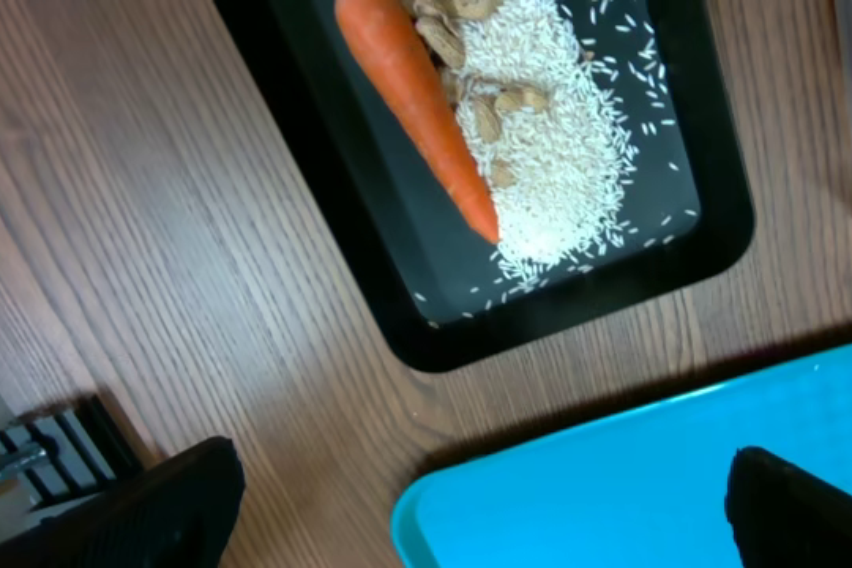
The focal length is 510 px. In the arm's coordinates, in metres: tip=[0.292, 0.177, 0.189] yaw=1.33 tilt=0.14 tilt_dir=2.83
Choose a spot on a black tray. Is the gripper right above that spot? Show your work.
Black tray: pixel (415, 254)
Going straight down, the gripper lands at: (482, 240)
Gap right in the picture ≈ -0.036 m
Gap up in the picture ≈ -0.011 m
Picture right, in the arm's axes = (cos(yaw), sin(yaw)) = (cos(1.33), sin(1.33)) = (0.238, 0.971)
Picture up, in the arm's axes = (-sin(yaw), cos(yaw)) = (-0.971, 0.238)
Move = gap right · picture right + gap up · picture up = -0.036 · (0.238, 0.971) + (-0.011) · (-0.971, 0.238) = (0.002, -0.038) m
New position = tip + move = (0.292, 0.177) + (0.002, -0.038) = (0.294, 0.139) m
Distance to move = √(0.002² + (-0.038)²) = 0.038 m
Lined up (within 0.02 m)? 0.038 ≥ 0.02, so no
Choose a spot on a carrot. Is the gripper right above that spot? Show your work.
Carrot: pixel (412, 104)
Going straight down, the gripper lands at: (482, 240)
Gap right in the picture ≈ -0.032 m
Gap up in the picture ≈ 0.067 m
Picture right, in the arm's axes = (cos(yaw), sin(yaw)) = (cos(1.33), sin(1.33)) = (0.238, 0.971)
Picture up, in the arm's axes = (-sin(yaw), cos(yaw)) = (-0.971, 0.238)
Move = gap right · picture right + gap up · picture up = -0.032 · (0.238, 0.971) + 0.067 · (-0.971, 0.238) = (-0.073, -0.015) m
New position = tip + move = (0.292, 0.177) + (-0.073, -0.015) = (0.219, 0.162) m
Distance to move = √((-0.073)² + (-0.015)²) = 0.075 m
Lined up (within 0.02 m)? 0.075 ≥ 0.02, so no
